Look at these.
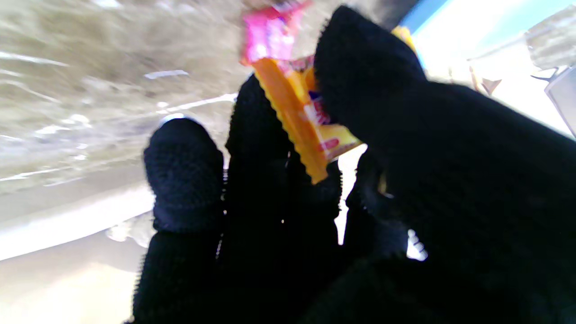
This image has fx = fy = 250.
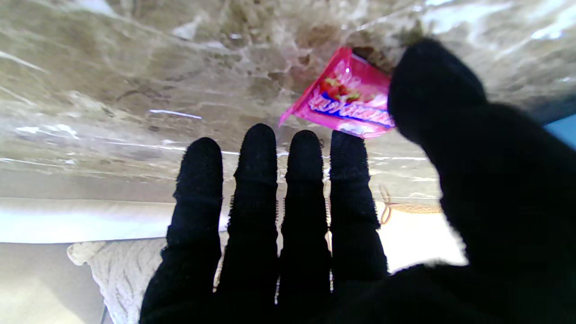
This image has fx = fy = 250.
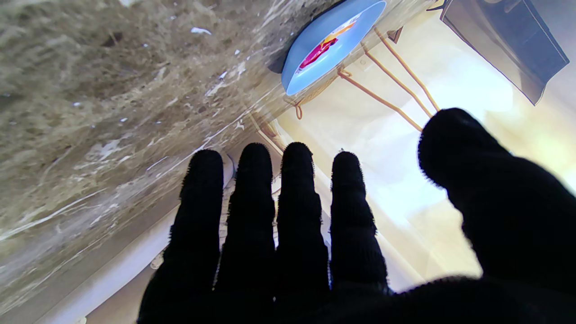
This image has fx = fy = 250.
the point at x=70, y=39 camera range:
0.093m
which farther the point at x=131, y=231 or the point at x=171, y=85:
The point at x=131, y=231
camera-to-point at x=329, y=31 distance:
0.236m
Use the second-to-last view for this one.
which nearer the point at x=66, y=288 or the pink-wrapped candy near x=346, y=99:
The pink-wrapped candy near x=346, y=99
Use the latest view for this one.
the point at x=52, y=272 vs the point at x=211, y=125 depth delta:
0.072m
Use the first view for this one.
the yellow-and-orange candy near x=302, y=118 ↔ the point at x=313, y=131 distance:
0.006m
